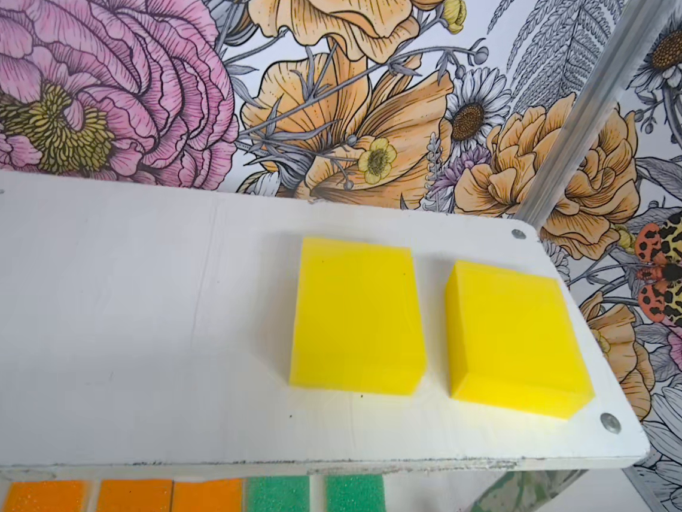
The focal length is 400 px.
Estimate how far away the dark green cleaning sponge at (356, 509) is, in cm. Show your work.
Real size ~ 6.5 cm
Opposite edges: (326, 511), (385, 509)
Apparent size = sqrt((385 - 326)**2 + (511 - 509)**2) = 59 px
Depth = focal length * real size / apparent size = 400 * 6.5 / 59 = 44.1 cm
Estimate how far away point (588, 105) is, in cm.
62.5
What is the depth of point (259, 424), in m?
0.202
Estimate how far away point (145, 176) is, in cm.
48.0
